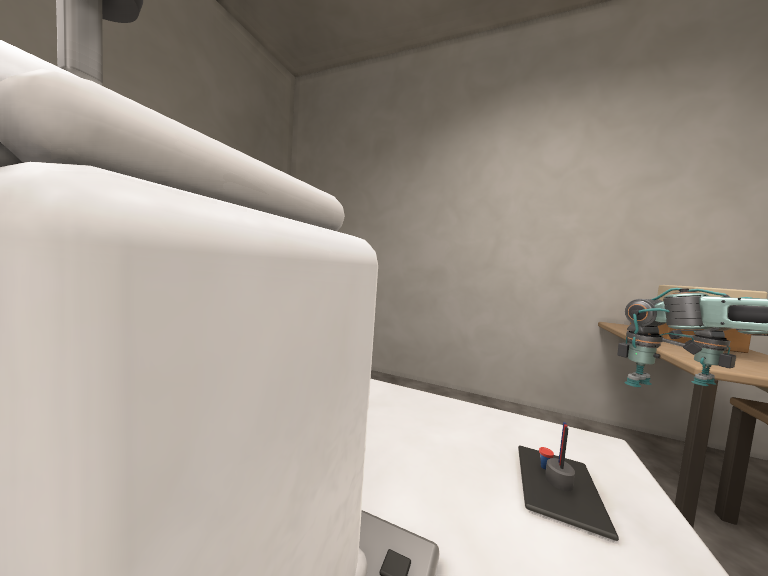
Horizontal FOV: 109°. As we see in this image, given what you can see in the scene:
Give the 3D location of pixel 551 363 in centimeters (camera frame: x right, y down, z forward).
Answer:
(175.1, 78.9, 287.8)

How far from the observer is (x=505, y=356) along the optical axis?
3045mm

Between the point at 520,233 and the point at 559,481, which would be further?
the point at 520,233

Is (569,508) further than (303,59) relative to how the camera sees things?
No

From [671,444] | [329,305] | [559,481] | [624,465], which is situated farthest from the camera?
[671,444]

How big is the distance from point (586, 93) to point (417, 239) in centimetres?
213.4

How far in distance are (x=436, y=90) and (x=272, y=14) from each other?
1.935m

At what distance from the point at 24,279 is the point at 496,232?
327.6cm

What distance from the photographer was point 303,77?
389.1cm

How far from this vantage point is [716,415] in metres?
2.413

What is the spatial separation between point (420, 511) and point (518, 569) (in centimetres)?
22.5

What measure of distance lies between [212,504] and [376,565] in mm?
511

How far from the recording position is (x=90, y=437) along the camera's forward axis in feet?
0.456

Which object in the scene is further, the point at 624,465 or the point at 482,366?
the point at 482,366

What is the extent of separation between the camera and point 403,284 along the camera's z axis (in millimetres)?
3461

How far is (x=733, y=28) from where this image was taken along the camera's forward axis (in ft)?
7.443

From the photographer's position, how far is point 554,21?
107.68 inches

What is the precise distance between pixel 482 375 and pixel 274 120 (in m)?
4.182

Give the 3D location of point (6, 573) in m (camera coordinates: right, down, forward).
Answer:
(-0.178, 0.135, 0.130)

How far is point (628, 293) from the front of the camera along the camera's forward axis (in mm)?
2608

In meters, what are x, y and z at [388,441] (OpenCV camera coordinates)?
(0.016, 0.538, 0.966)

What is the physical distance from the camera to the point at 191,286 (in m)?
0.174

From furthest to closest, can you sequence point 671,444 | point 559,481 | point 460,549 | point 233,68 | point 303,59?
point 303,59 → point 233,68 → point 671,444 → point 559,481 → point 460,549
